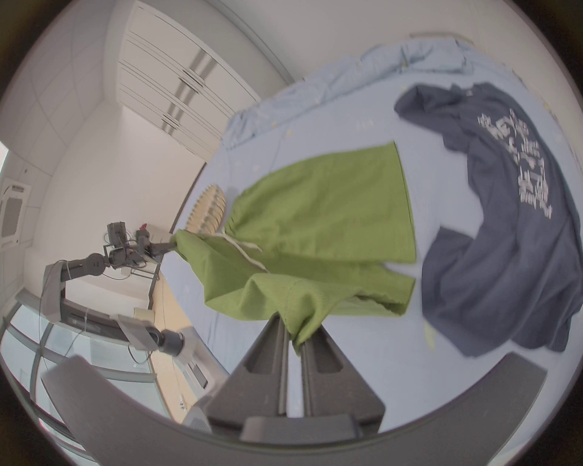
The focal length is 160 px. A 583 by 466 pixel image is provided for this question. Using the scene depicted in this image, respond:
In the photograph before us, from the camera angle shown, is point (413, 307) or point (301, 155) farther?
point (301, 155)

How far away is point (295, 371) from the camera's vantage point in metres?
0.22

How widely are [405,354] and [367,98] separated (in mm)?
644

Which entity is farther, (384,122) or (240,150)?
(240,150)

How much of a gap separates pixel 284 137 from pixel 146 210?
3.41m

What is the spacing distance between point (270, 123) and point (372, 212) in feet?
2.29

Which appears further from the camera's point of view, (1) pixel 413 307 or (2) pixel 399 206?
(2) pixel 399 206

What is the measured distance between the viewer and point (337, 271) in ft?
0.82

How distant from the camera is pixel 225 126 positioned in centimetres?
140.4

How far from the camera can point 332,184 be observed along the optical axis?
33.1cm

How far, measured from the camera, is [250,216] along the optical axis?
43.4cm

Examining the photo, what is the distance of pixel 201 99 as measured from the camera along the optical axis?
3.505 feet

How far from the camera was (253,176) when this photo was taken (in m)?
0.56

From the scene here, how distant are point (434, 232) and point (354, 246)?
5.03 inches

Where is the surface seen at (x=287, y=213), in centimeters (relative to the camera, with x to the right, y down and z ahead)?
(-0.9, -4.6, 36.0)

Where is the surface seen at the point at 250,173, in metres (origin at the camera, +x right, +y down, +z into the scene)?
(-0.157, -0.236, 0.585)

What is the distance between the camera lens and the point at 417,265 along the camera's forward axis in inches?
7.30

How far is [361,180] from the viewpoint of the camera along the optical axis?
29.3 centimetres

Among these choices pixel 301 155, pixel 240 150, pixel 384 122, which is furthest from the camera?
pixel 240 150

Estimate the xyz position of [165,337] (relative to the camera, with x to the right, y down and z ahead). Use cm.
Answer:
(-39.2, 32.5, 34.9)

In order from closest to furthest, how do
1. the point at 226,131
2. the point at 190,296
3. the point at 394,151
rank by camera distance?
1. the point at 394,151
2. the point at 190,296
3. the point at 226,131

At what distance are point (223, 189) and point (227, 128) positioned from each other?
26.69 inches

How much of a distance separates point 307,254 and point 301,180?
20.2 centimetres
